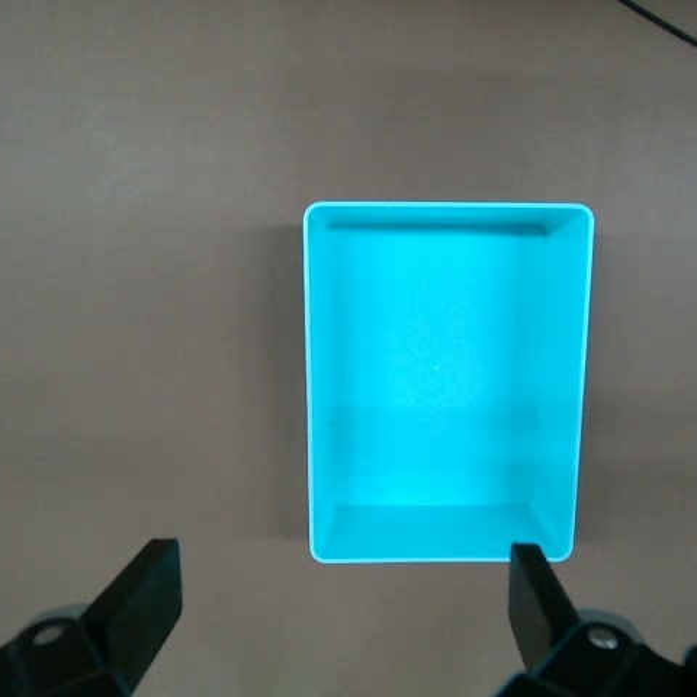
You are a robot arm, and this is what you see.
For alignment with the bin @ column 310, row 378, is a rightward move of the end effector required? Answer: Nope.
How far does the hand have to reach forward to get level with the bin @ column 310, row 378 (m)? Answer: Approx. 0.313 m.
